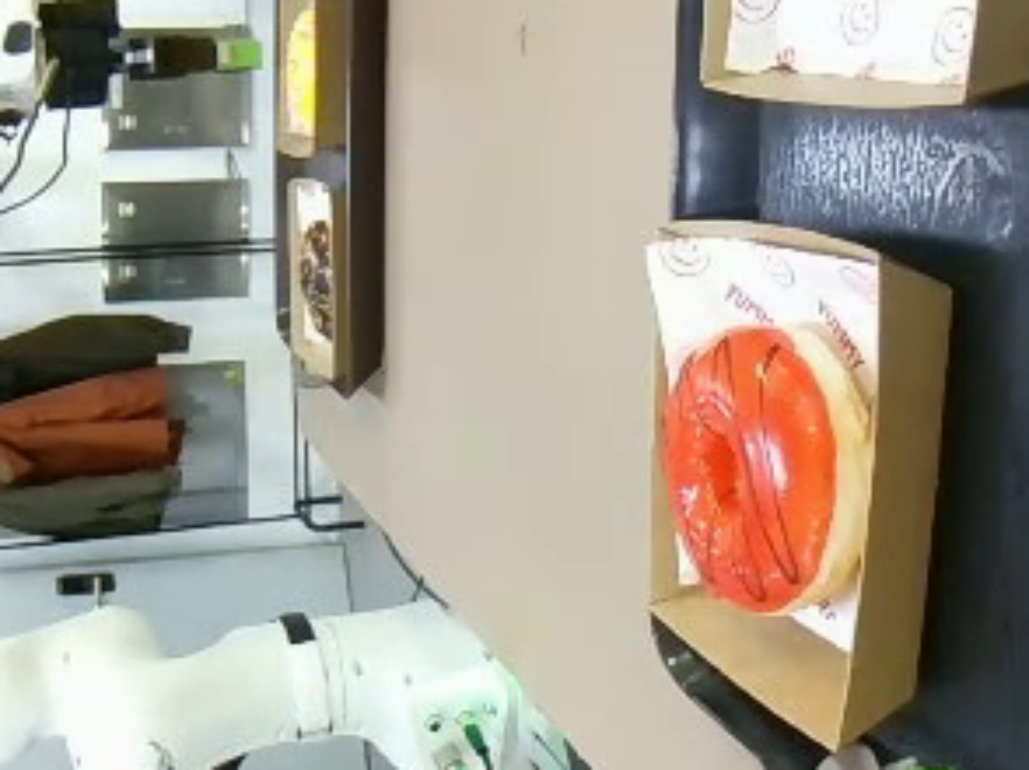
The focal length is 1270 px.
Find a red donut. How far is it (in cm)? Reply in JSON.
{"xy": [768, 449], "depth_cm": 37.9}
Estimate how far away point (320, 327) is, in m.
0.99
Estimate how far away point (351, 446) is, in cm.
103.6
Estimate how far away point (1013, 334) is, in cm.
32.2
